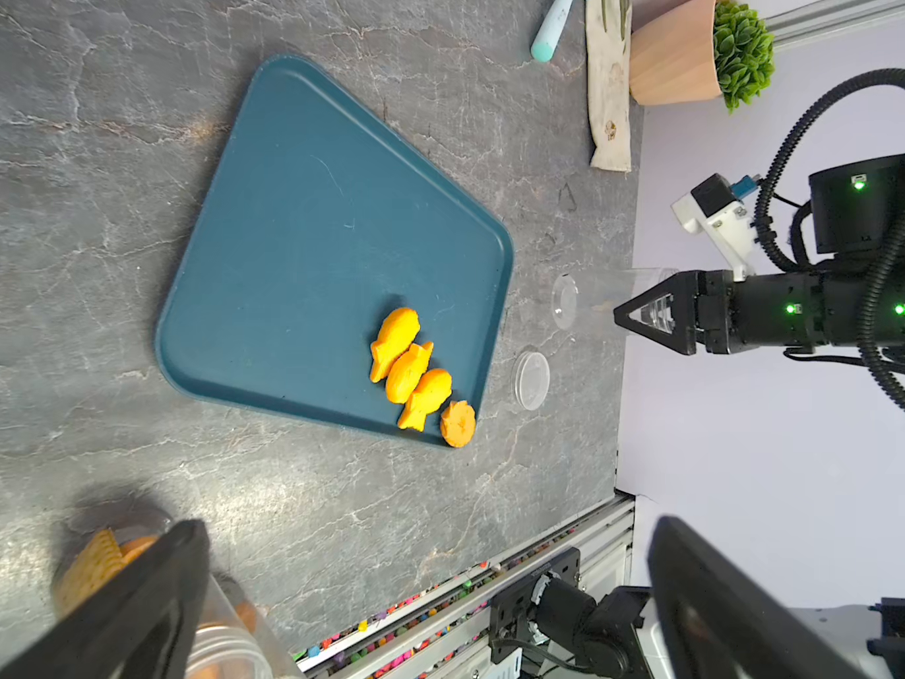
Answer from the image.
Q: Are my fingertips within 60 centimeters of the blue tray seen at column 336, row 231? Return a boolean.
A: True
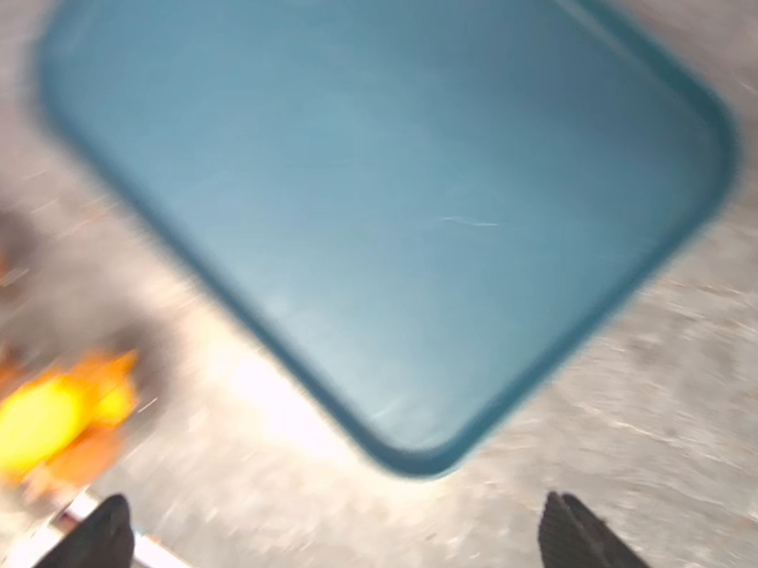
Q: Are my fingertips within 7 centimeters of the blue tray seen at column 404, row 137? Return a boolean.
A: False
